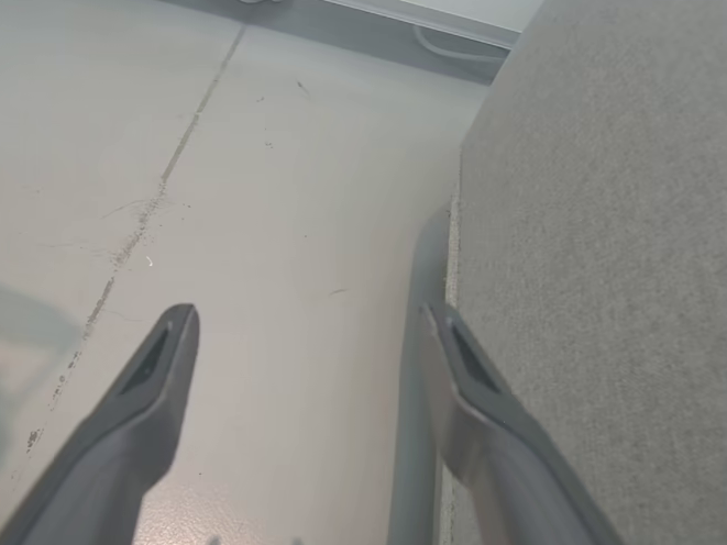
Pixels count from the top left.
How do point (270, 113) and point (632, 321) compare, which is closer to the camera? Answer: Point (632, 321) is the nearer one.
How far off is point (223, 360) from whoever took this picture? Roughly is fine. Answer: Point (223, 360) sits about 39 cm away.
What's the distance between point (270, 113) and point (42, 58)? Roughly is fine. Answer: About 24 cm.
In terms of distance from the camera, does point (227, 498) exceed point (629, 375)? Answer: yes
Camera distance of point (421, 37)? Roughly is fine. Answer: That's 65 cm.
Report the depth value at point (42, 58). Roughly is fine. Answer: The camera is 49 cm from point (42, 58).
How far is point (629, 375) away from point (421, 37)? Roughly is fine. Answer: Around 58 cm.
